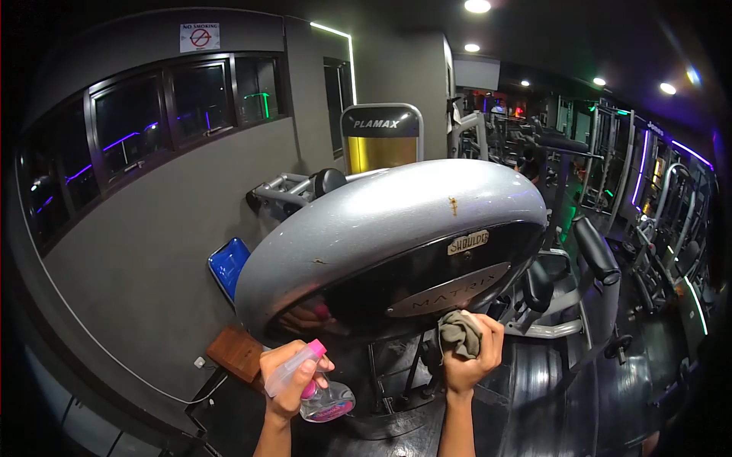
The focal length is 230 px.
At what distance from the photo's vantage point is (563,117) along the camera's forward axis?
4.155m

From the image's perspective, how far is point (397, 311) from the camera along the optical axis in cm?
24.6

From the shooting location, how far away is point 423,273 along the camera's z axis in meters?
0.402

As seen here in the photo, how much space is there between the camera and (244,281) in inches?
10.23

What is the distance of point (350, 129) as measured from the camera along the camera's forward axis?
1.648m

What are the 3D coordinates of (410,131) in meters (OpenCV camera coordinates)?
(0.313, -0.712, 1.491)

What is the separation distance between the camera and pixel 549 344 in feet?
4.157

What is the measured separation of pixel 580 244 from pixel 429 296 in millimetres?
1622

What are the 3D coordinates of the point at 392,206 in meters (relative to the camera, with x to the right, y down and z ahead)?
(0.022, -0.024, 0.195)

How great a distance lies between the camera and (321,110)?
1.970 metres

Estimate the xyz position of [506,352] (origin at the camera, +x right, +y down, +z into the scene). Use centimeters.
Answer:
(103.5, 86.8, 133.3)

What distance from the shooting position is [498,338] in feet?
0.844

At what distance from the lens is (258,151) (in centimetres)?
147.4
